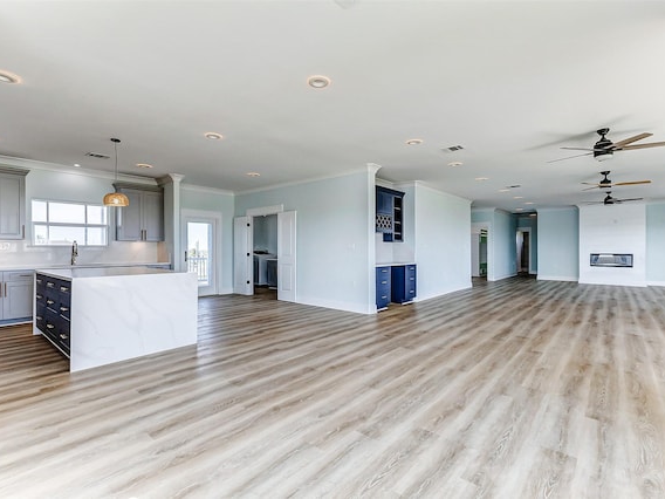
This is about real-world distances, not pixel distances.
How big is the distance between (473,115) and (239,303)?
556 centimetres

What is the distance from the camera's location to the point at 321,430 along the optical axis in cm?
239

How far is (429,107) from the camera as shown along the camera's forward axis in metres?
3.56

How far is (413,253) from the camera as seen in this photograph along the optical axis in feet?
25.5

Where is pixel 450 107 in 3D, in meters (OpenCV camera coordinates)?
(1.17, -1.42, 3.57)

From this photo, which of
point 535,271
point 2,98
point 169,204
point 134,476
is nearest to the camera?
point 134,476

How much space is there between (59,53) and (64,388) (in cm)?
269

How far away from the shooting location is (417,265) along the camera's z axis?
7822mm

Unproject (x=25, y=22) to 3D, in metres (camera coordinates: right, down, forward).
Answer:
(-1.94, -1.43, 2.19)

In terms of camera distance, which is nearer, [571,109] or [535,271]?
[571,109]

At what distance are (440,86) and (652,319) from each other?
5969mm

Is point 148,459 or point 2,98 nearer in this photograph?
point 148,459

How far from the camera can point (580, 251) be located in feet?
38.6

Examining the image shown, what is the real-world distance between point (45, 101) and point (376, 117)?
10.7 ft

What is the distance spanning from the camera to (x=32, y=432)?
2.29 meters

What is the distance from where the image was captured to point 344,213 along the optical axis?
667cm

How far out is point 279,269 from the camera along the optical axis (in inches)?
315

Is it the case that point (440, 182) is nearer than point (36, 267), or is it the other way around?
point (36, 267)

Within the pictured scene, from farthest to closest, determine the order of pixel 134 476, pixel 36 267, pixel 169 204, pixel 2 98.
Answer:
1. pixel 169 204
2. pixel 36 267
3. pixel 2 98
4. pixel 134 476

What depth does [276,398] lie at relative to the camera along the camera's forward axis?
285 centimetres

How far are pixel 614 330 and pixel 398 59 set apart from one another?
5.20 meters

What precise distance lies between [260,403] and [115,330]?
202 centimetres

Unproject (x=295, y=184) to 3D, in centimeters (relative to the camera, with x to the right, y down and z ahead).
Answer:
(-80, -139, 755)
